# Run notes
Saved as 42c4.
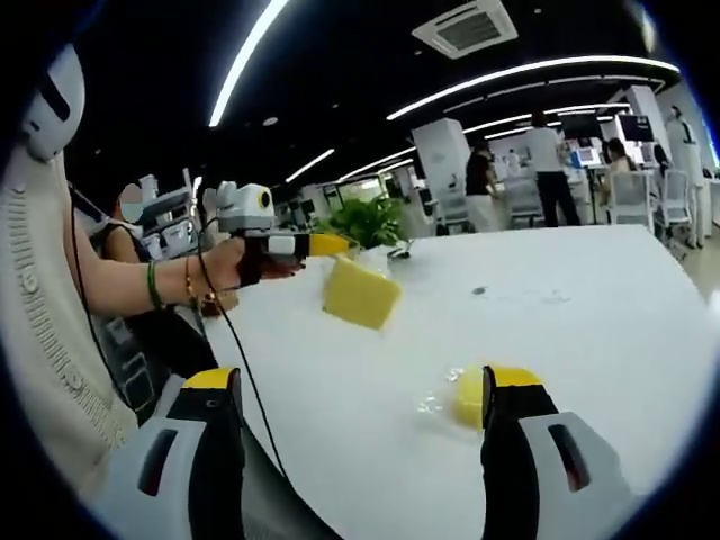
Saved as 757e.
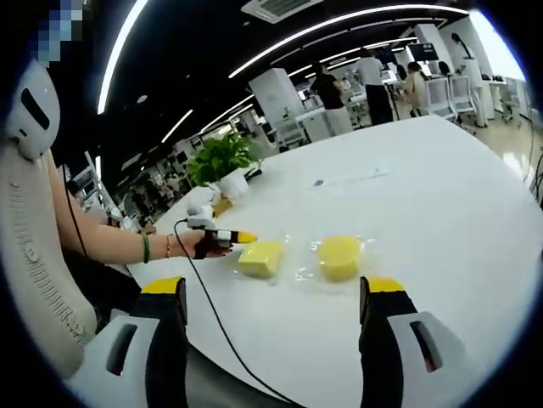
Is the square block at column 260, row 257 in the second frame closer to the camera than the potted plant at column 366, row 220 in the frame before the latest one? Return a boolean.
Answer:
True
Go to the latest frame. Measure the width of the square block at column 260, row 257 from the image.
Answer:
0.096 m.
